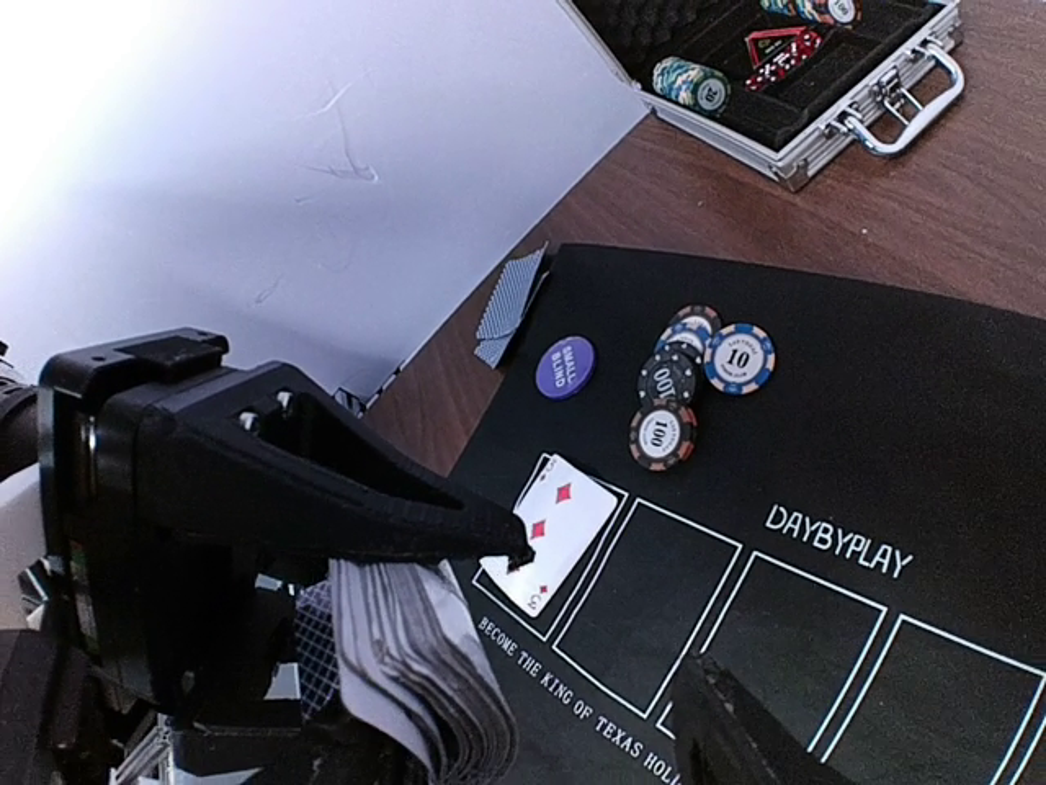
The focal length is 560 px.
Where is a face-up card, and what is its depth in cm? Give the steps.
Position in the image: (564, 507)
Edge pixels: (505, 591), (587, 477)
Span in pixels = √((587 − 505)² + (591 − 477)²) = 140 px
True span ≈ 8.4 cm
Distance = focal length × true span ÷ span in pixels = 560 × 8.4 ÷ 140 = 33.6 cm
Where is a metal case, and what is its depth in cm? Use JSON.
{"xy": [880, 94], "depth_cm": 27.5}
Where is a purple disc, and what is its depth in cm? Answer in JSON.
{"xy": [567, 363], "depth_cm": 37.4}
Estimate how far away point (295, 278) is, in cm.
52.8
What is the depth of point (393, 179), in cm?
50.3
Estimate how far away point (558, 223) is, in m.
0.480
